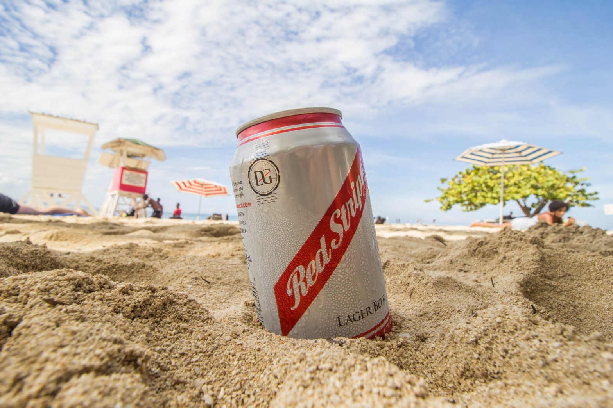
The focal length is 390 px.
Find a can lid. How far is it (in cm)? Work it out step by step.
Position in the image: (286, 114)
Opposite edges: (236, 129), (340, 111)
Apparent span = √((340 − 236)² + (129 − 111)²) = 106 px
Actual span ≈ 5.4 cm
Depth = focal length × actual span ÷ apparent span = 390 × 5.4 ÷ 106 = 19.9 cm
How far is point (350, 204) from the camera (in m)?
0.188
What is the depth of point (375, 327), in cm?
19.1
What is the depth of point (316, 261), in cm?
18.3
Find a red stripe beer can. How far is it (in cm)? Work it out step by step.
Position in the image: (309, 227)
Opposite edges: (281, 113), (334, 335)
Apparent span = √((334 − 281)² + (335 − 113)²) = 228 px
Actual span ≈ 11.1 cm
Depth = focal length × actual span ÷ apparent span = 390 × 11.1 ÷ 228 = 19.0 cm
